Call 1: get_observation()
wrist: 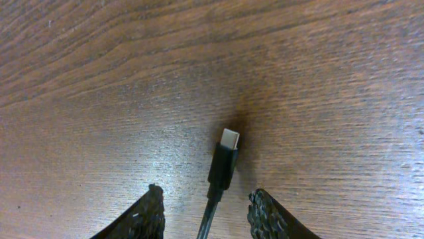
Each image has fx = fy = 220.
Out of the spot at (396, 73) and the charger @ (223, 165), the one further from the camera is the charger @ (223, 165).
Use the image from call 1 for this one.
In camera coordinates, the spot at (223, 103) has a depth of 10 cm.
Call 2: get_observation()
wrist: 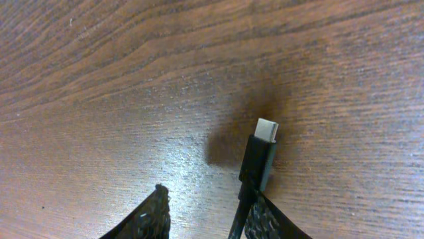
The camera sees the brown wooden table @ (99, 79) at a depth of 12 cm.
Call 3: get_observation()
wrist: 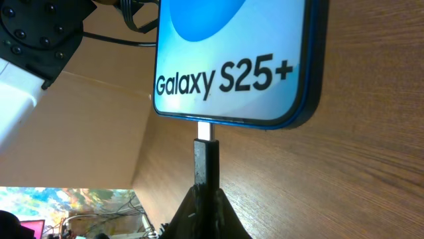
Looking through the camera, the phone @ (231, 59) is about 7 cm away.
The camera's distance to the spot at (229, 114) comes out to 7 cm.
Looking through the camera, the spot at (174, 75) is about 9 cm away.
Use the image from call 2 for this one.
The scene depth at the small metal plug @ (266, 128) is 8 cm.
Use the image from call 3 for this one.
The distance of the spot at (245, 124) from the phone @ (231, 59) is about 2 cm.
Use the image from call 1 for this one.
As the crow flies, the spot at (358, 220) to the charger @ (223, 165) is 6 cm.
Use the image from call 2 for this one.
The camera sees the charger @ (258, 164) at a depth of 8 cm.
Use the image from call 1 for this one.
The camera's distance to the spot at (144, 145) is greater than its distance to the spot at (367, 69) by 5 cm.
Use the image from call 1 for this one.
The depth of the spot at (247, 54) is 8 cm.
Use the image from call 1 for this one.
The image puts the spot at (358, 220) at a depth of 9 cm.
